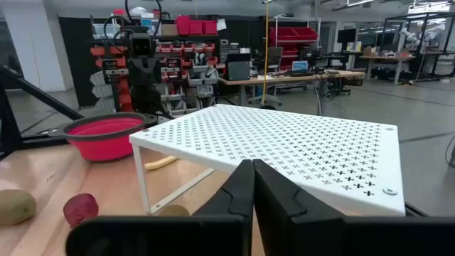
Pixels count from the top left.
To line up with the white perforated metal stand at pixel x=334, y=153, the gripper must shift right.
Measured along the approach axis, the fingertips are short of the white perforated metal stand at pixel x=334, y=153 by 13 cm.
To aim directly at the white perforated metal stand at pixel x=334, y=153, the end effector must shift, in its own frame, down.
